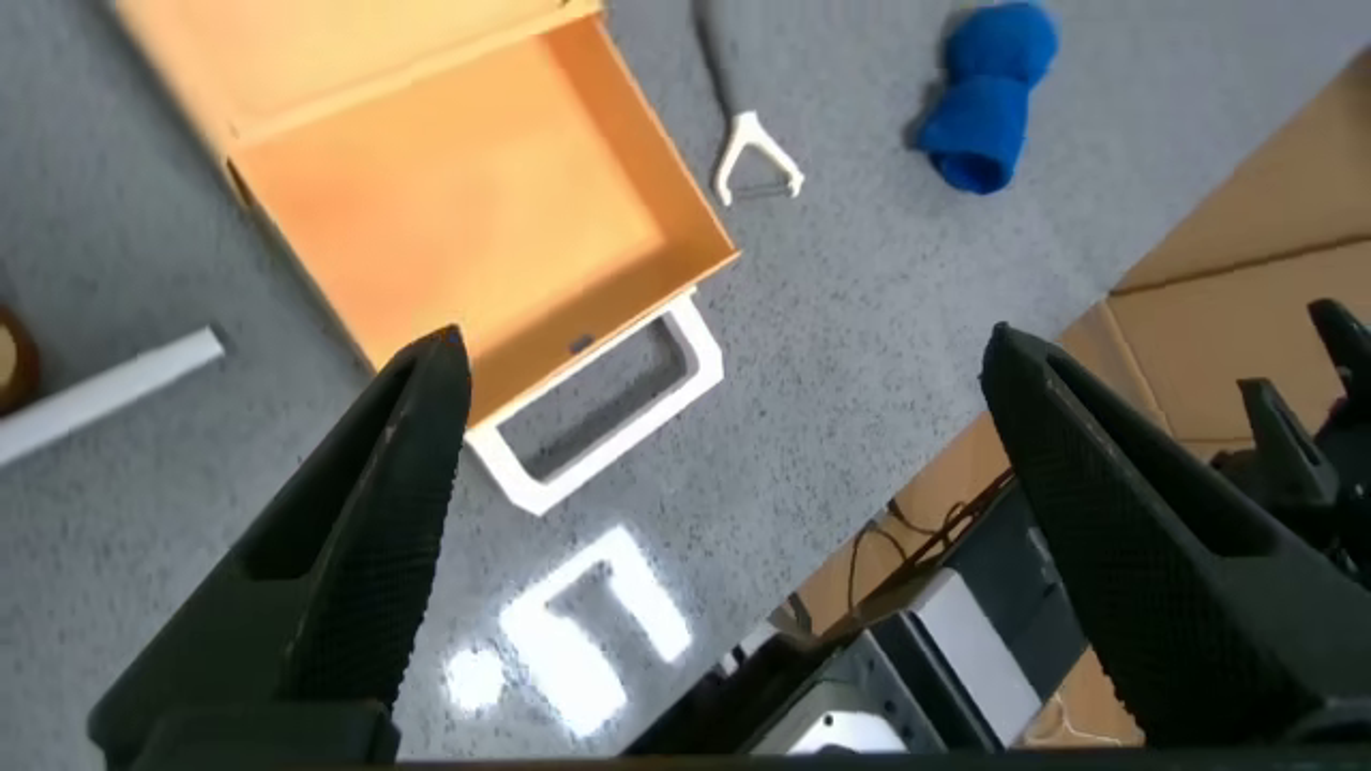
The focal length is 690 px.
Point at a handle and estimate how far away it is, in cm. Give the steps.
Position in the image: (536, 495)
Edges: (495, 478), (714, 339)
Span in pixels = √((714 − 495)² + (478 − 339)²) = 259 px
Actual span ≈ 14.5 cm
Distance = focal length × actual span ÷ span in pixels = 690 × 14.5 ÷ 259 = 38.6 cm
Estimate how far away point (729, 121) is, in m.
0.466
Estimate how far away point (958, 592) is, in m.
0.529
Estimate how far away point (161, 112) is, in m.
0.334
